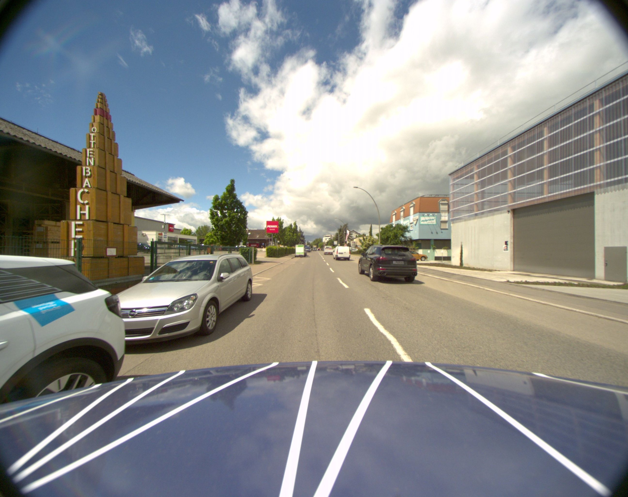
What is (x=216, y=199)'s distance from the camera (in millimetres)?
22728

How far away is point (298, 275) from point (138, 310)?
10.9 meters

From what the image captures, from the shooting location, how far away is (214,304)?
439 centimetres

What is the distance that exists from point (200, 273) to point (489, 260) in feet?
92.7

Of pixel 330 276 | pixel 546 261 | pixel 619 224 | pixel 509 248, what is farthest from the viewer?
pixel 509 248

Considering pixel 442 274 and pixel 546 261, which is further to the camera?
pixel 546 261

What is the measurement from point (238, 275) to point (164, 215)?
1488 inches

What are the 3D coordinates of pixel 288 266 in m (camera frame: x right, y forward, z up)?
(-2.56, 20.98, -1.50)

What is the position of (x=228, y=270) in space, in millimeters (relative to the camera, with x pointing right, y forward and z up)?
(-2246, 5708, -508)

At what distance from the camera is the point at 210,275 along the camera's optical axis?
18.3 ft

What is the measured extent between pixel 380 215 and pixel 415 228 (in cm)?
1568

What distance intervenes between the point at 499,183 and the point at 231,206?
27.7 m

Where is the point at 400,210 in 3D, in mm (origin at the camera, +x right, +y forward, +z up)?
(19192, 49817, 9050)

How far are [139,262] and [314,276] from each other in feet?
27.4

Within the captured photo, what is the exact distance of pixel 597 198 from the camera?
14.7 meters

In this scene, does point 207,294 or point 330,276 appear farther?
point 330,276

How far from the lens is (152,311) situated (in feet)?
11.4

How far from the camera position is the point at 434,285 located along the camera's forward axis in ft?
31.9

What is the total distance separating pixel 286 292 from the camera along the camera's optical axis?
345 inches

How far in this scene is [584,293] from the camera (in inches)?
323

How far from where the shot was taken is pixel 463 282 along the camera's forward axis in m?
10.5

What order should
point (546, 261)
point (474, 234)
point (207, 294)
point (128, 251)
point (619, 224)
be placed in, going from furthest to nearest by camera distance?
point (474, 234) → point (546, 261) → point (619, 224) → point (128, 251) → point (207, 294)
